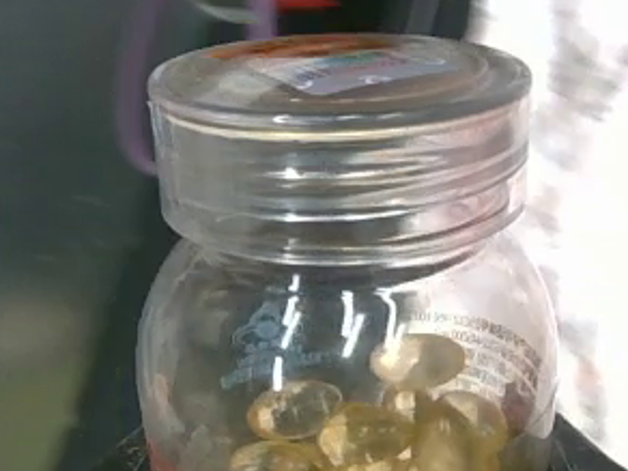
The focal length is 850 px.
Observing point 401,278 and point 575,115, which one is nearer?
point 401,278

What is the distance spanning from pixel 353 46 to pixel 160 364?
0.141 ft

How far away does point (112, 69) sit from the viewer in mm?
529

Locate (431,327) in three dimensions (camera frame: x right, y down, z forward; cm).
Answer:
(1.1, 0.9, 8.1)

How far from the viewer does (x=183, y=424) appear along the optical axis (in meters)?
0.091

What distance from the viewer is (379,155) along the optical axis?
74 millimetres

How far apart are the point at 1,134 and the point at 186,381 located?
19.07 inches

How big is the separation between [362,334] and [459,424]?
0.014 meters

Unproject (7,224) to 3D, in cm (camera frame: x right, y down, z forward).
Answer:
(-17.6, -0.5, 50.8)

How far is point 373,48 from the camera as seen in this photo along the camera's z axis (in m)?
0.098

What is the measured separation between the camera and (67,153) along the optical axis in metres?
0.515

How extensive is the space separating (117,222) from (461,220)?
0.424m

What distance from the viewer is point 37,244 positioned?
496mm

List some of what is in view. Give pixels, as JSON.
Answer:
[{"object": "clear pill bottle", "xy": [338, 429]}]

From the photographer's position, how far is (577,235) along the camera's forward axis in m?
0.405

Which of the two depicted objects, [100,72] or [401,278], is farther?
[100,72]

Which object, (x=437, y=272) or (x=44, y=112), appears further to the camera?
(x=44, y=112)

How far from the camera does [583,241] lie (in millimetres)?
403
